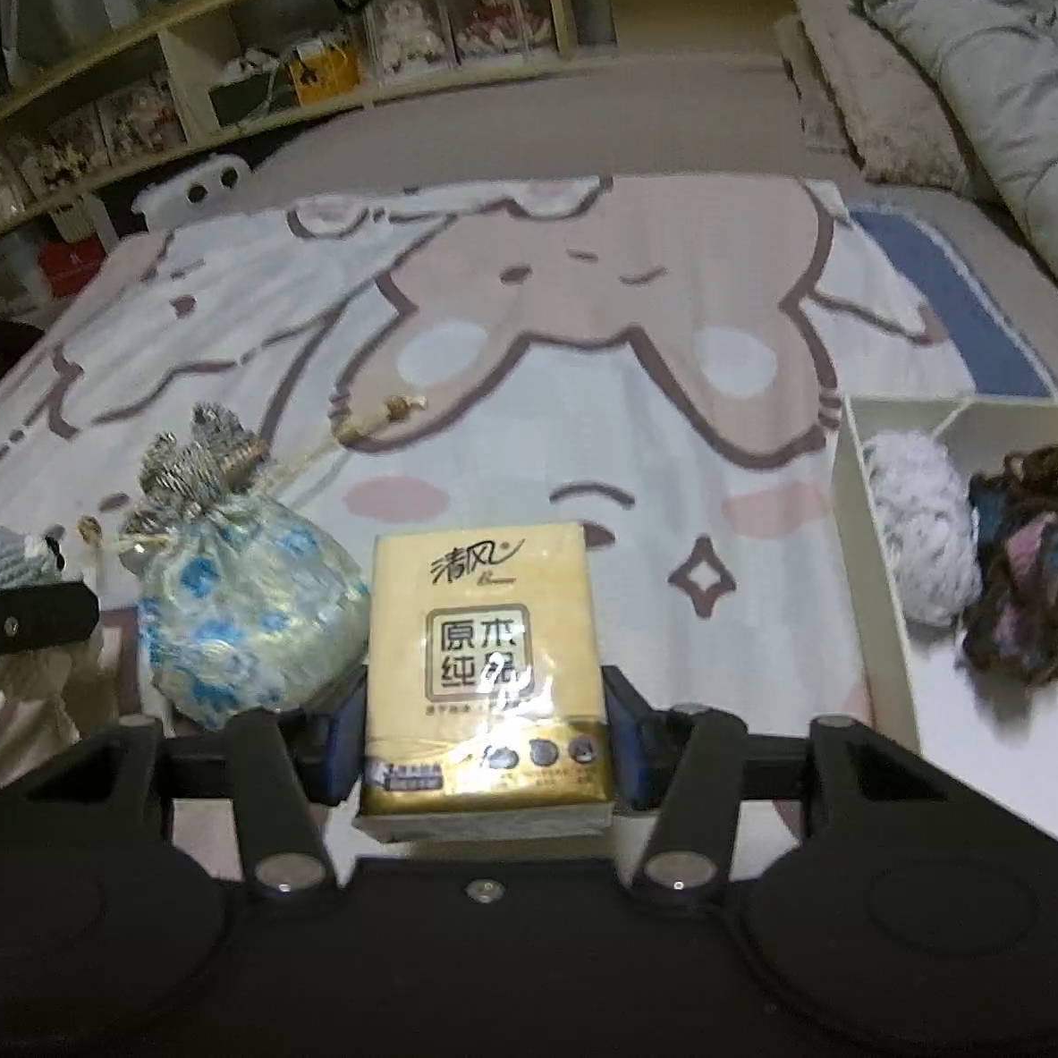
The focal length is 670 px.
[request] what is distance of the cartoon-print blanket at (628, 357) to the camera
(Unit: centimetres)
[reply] Approx. 34.2 centimeters
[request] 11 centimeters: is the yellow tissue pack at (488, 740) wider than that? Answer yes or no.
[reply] No
